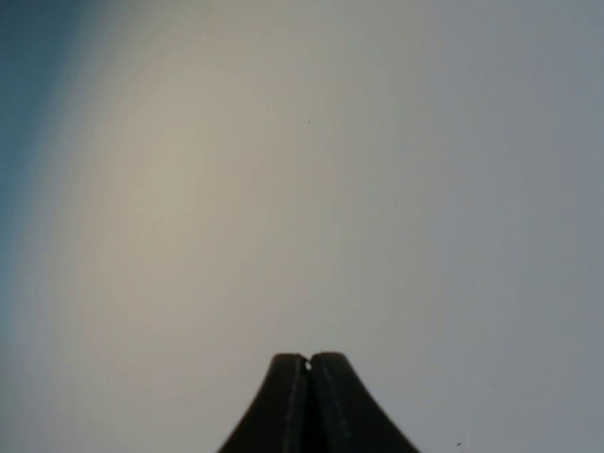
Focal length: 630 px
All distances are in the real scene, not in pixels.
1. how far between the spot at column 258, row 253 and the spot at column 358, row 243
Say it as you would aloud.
five centimetres
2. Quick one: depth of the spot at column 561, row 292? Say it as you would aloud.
twenty-two centimetres
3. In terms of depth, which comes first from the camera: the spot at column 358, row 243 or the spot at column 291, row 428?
the spot at column 291, row 428
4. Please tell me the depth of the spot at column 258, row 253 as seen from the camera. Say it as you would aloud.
thirty centimetres
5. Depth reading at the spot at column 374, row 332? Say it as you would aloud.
twenty-six centimetres
